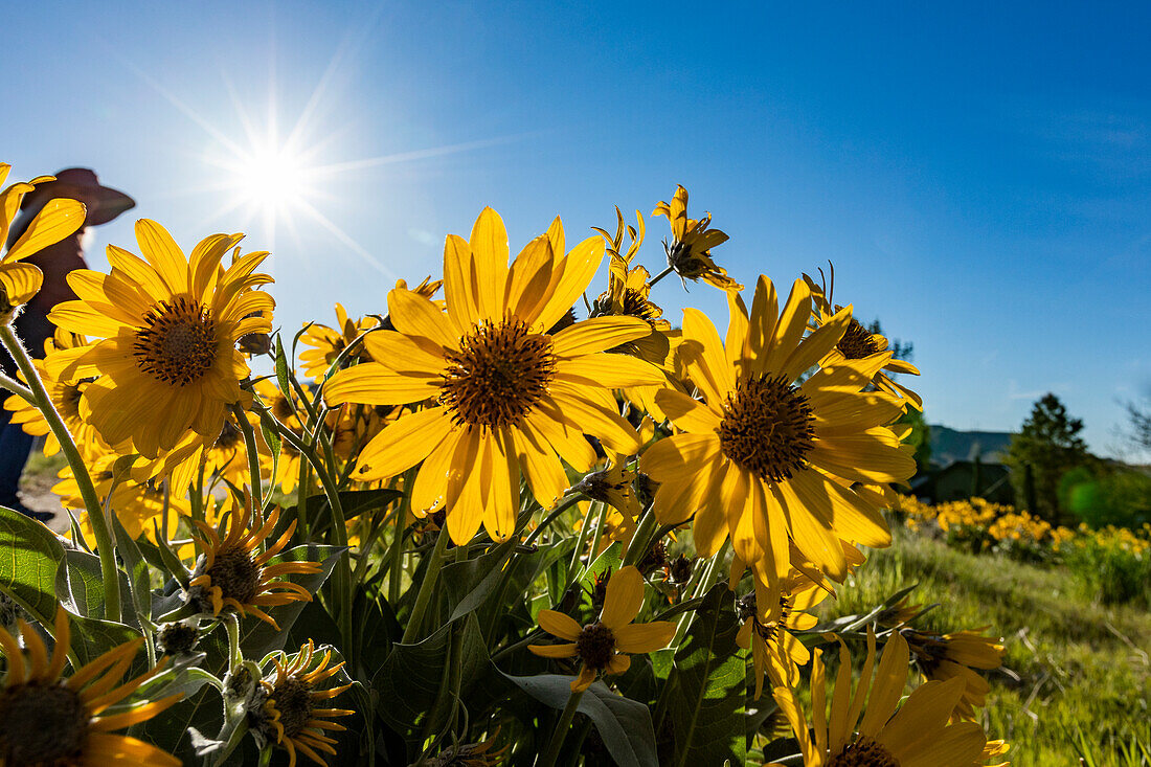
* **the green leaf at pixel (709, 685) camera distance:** 0.25 metres
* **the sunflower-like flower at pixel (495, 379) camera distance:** 0.21 metres
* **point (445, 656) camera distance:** 0.22 metres
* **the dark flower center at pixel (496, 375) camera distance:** 0.21 metres
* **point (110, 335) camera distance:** 0.22 metres
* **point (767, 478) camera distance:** 0.22 metres
